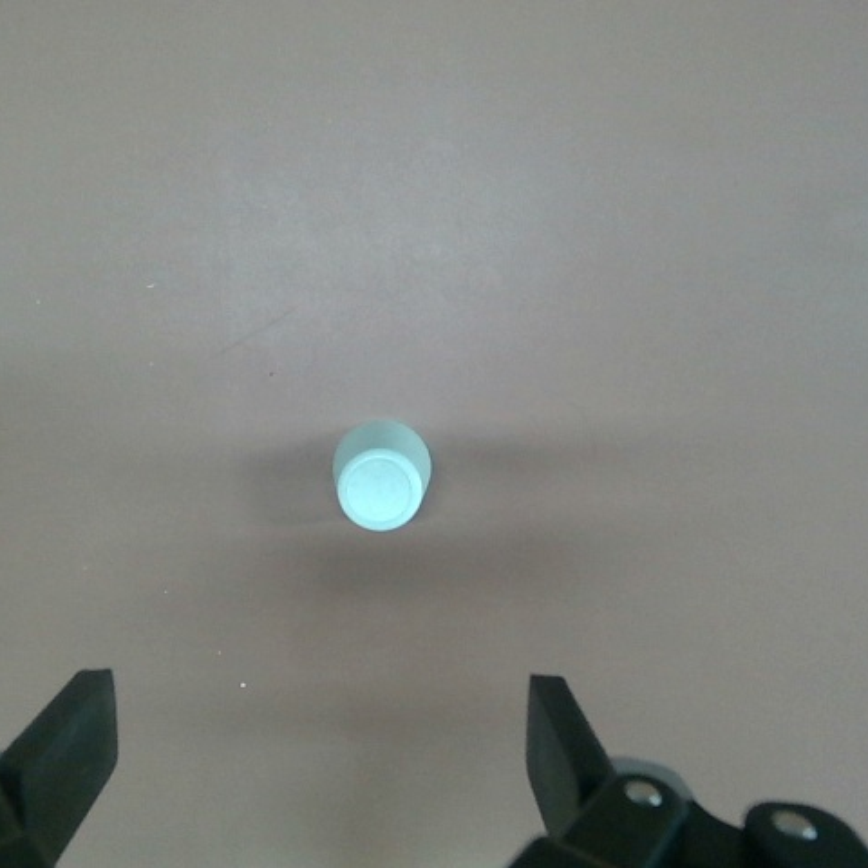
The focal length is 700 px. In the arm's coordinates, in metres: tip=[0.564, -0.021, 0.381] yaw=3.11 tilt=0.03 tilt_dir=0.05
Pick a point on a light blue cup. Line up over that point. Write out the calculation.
Light blue cup: at (380, 456)
Spot straight below the gripper: (368, 476)
Error right in the picture ≈ 0.009 m
Error up in the picture ≈ 0.012 m
Picture right, in the arm's axes = (cos(yaw), sin(yaw)) = (cos(3.11), sin(3.11)) = (-1.000, 0.032)
Picture up, in the arm's axes = (-sin(yaw), cos(yaw)) = (-0.032, -1.000)
Move = error right × picture right + error up × picture up = 0.009 × (-1.000, 0.032) + 0.012 × (-0.032, -1.000) = (-0.009, -0.012) m
New position = tip + move = (0.564, -0.021) + (-0.009, -0.012) = (0.555, -0.033) m
Distance to move = √((-0.009)² + (-0.012)²) = 0.015 m
Already lined up (within 0.02 m)? 0.015 < 0.02, so yes
